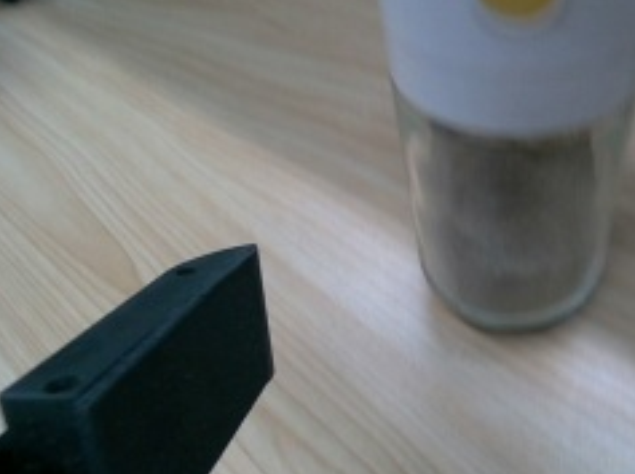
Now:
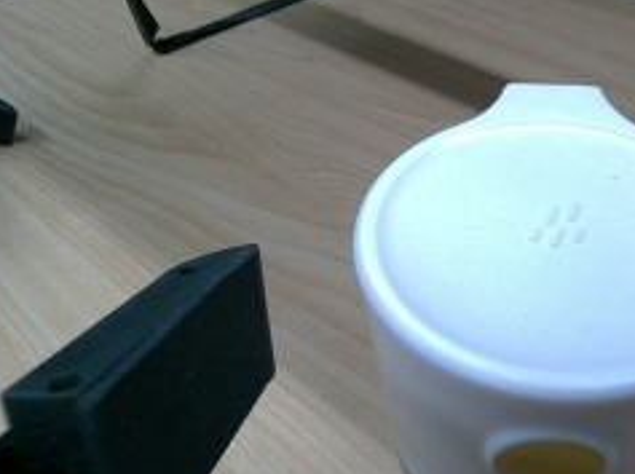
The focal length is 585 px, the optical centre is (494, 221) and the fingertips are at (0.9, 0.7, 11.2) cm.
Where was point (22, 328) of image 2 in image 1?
[51, 140]
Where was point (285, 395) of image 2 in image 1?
[295, 181]
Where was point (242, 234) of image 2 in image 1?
[250, 67]
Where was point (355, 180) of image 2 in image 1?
[350, 22]
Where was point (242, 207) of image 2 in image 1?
[246, 46]
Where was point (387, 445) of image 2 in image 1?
[389, 209]
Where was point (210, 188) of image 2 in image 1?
[214, 33]
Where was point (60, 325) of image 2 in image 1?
[84, 137]
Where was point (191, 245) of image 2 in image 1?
[202, 76]
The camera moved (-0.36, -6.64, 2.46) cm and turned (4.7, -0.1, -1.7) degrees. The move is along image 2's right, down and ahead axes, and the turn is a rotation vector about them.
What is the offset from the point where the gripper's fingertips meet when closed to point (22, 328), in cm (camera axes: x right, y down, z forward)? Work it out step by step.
Match in image 1: (51, 140)
Lens distortion: small
Corrected for the turn = (51, 140) rotated by (-4.7, 0.1, 1.7) degrees = (58, 176)
Shift in y = 176 - 328 = -152 px
Pixels from centre = 176 - 221 = -45 px
Depth = (focal length × move down - pixels from centre × move ahead) / shift = (585 × (-6.64) - (-45) × 2.46) / (-152) = (-3884.4 - (-110.7)) / (-152) = -3773.7 / (-152) = 24.8 cm
Right of the camera ≈ -20.3 cm
Down from the camera ≈ 4.6 cm
Offset = (right, down, depth) - fingertips = (-20.3, 4.6, 24.8) - (0.9, 0.7, 11.2) = (-21.2, 3.9, 13.6) cm
Would the fingertips close on that exact spot? no
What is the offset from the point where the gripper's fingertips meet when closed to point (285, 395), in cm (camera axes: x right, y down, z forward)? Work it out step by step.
Match in image 1: (295, 181)
Lens distortion: small
Corrected for the turn = (295, 181) rotated by (-4.7, 0.1, 1.7) degrees = (297, 223)
Shift in y = 223 - 395 = -172 px
Pixels from centre = 223 - 221 = 2 px
Depth = (focal length × move down - pixels from centre × move ahead) / shift = (585 × (-6.64) - 2 × 2.46) / (-172) = (-3884.4 - 4.92) / (-172) = -3889.32 / (-172) = 22.6 cm
Right of the camera = (x - centre x) × depth / focal length = (285 - 494) × 22.6 / 585 = -8.1 cm
Down from the camera = (y - centre y) × depth / focal length = (395 - 221) × 22.6 / 585 = 6.7 cm
Offset = (right, down, depth) - fingertips = (-8.1, 6.7, 22.6) - (0.9, 0.7, 11.2) = (-9.0, 6.0, 11.4) cm
Would the fingertips close on that exact spot? no
